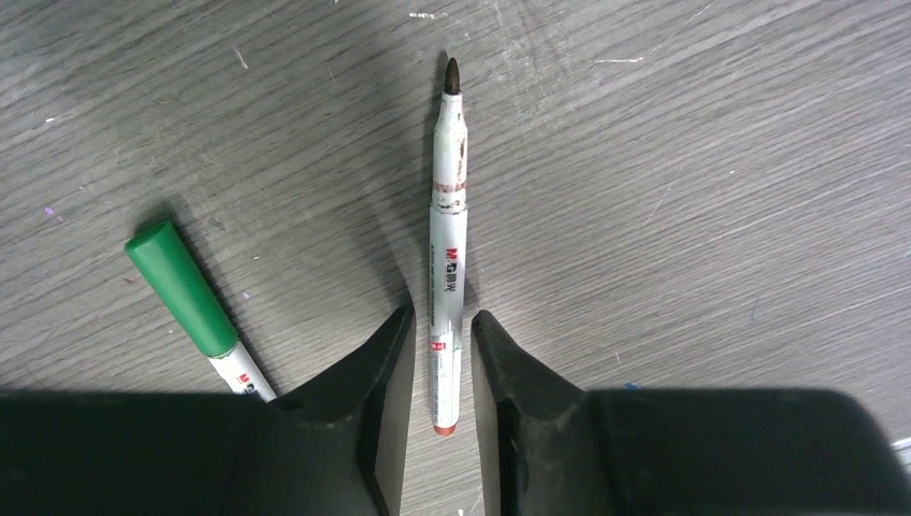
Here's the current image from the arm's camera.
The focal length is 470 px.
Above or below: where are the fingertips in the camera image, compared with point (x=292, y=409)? The fingertips appear above point (x=292, y=409) in the camera image.
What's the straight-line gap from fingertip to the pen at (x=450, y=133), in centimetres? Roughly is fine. The distance from the fingertips to the pen at (x=450, y=133) is 6 cm.
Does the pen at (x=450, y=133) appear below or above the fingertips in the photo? In the photo, the pen at (x=450, y=133) is above the fingertips.
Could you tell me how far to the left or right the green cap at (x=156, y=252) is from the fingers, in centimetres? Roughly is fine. Relative to the jaws, the side-to-side position of the green cap at (x=156, y=252) is 7 cm to the left.
